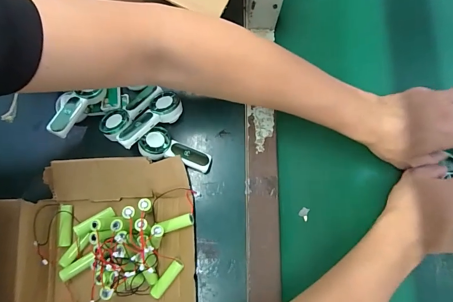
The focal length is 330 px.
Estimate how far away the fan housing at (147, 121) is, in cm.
41.0
